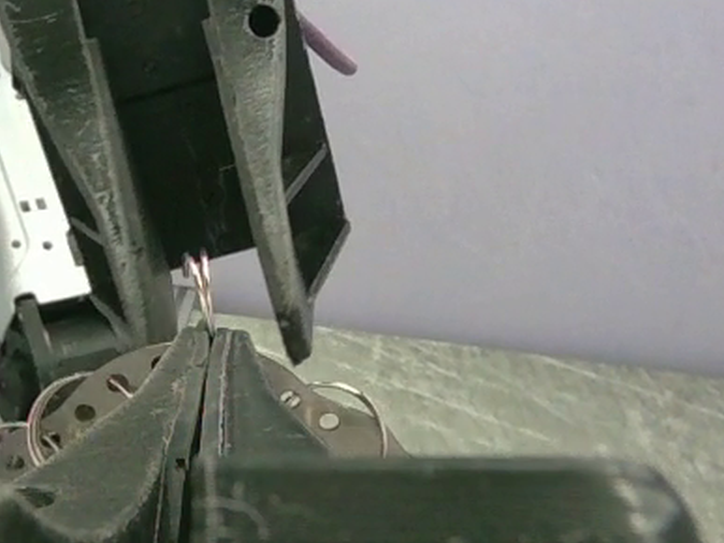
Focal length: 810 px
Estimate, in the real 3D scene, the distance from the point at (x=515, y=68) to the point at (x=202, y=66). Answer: 54.1 cm
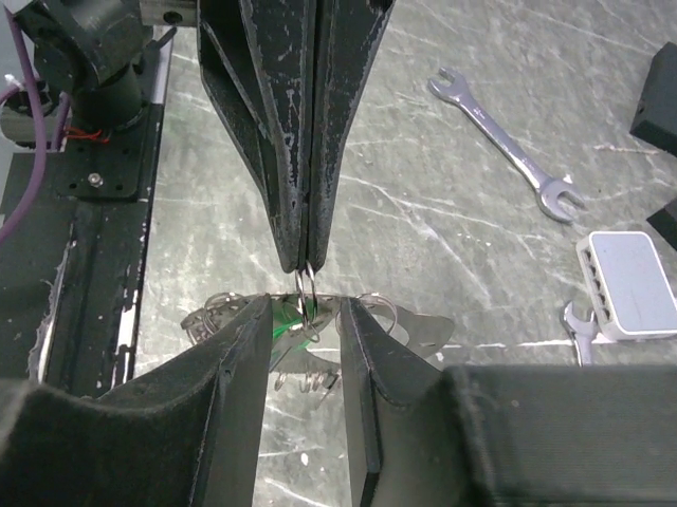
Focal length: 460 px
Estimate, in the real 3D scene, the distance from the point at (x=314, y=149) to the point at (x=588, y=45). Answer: 64.3 cm
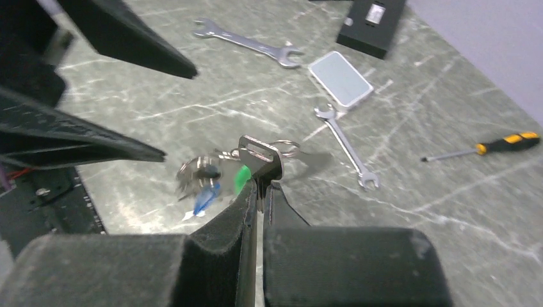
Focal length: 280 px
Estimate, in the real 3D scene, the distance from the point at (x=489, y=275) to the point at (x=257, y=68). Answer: 50.1 cm
